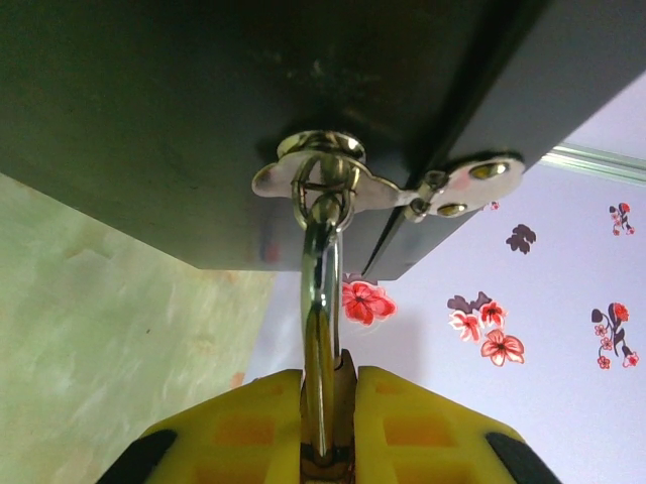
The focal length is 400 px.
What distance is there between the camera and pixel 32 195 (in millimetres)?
122

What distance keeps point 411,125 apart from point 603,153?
33.88 inches

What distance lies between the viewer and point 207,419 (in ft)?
0.222

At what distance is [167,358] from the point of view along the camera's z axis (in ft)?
0.851

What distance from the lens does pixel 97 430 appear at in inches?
7.66

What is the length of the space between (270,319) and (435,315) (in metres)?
0.271

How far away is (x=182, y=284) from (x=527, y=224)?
65.2cm

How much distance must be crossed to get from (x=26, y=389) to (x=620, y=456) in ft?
2.475

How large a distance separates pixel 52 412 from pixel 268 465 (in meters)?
0.147

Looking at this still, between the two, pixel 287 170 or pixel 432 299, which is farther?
pixel 432 299

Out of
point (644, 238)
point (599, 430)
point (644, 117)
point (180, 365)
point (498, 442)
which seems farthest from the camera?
point (644, 238)

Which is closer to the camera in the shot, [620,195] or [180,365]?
[180,365]

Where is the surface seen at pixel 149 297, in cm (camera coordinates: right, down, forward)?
(-9.4, 3.1, 21.5)

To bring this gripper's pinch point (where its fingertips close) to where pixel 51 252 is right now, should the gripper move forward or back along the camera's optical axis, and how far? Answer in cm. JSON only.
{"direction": "forward", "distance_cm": 4.1}

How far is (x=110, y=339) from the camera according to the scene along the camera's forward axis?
187 millimetres

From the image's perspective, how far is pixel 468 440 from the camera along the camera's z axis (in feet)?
0.204

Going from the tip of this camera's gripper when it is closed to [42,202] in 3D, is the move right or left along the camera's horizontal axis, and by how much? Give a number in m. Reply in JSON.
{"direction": "left", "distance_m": 0.091}

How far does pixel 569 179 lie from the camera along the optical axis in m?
0.744

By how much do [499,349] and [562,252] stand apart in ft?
0.709

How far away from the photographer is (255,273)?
1.497 feet

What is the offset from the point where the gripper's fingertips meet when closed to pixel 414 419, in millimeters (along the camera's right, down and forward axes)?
(15, 2, -26)

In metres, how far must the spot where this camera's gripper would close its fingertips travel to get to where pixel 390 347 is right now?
0.566

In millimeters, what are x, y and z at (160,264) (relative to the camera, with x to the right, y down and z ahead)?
(-90, 13, 219)

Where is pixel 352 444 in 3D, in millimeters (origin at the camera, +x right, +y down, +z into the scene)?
(5, 36, 70)

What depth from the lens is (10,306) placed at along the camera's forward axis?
0.124 metres

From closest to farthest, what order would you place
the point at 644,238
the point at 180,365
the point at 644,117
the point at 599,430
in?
the point at 180,365 < the point at 599,430 < the point at 644,117 < the point at 644,238
